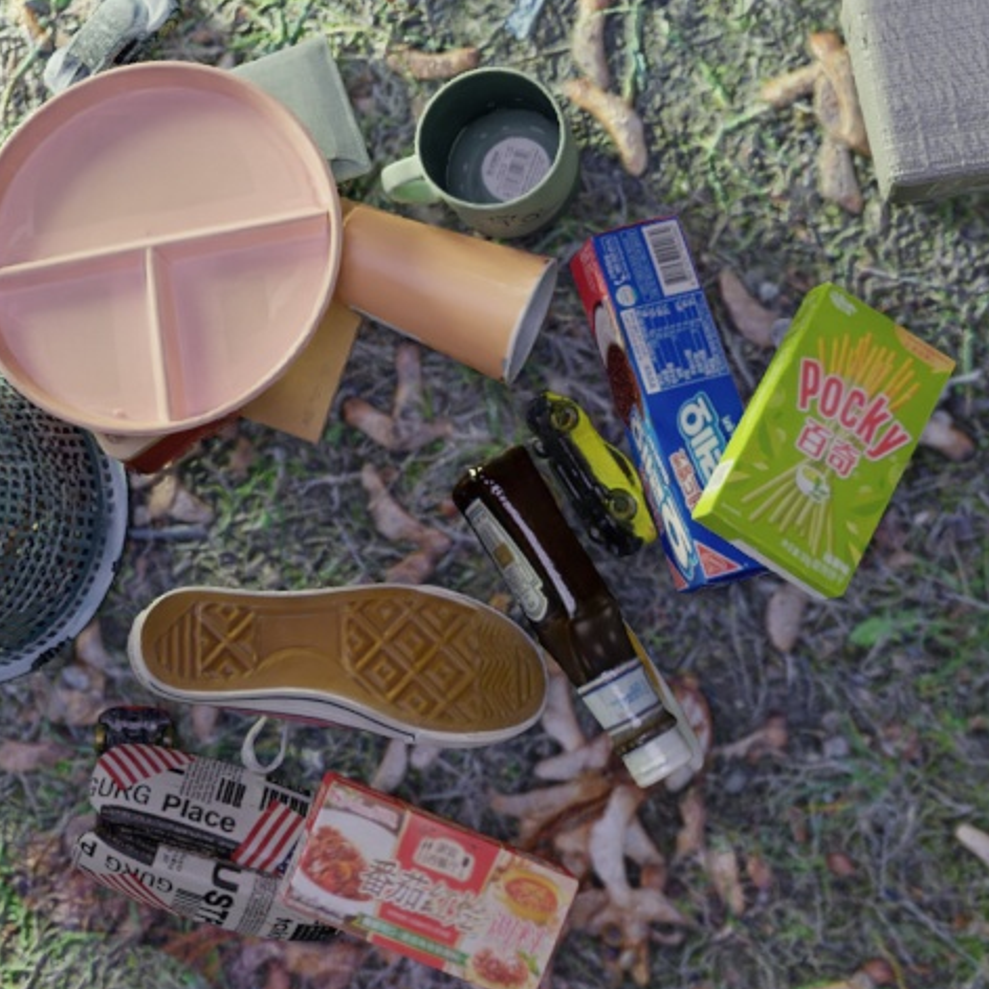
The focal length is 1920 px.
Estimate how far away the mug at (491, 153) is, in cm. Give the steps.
Edge pixels: (538, 81), (449, 214)
True size ≈ 9.3 cm
Size in pixels = √((538 - 449)² + (214 - 81)²) = 160 px
Distance = focal length × true size / size in pixels = 1920 × 9.3 / 160 = 111.6 cm
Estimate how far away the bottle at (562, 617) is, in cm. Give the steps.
Edge pixels: (482, 460), (671, 785)
True size ≈ 21.0 cm
Size in pixels = √((671 - 482)² + (785 - 460)²) = 376 px
Distance = focal length × true size / size in pixels = 1920 × 21.0 / 376 = 107.2 cm
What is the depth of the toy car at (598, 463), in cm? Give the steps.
Edge pixels: (545, 390), (638, 551)
True size ≈ 10.7 cm
Size in pixels = √((638 - 545)² + (551 - 390)²) = 186 px
Distance = focal length × true size / size in pixels = 1920 × 10.7 / 186 = 110.5 cm
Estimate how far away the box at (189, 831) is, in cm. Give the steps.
Edge pixels: (72, 855), (339, 935)
True size ≈ 16.2 cm
Size in pixels = √((339 - 72)² + (935 - 855)²) = 279 px
Distance = focal length × true size / size in pixels = 1920 × 16.2 / 279 = 111.5 cm
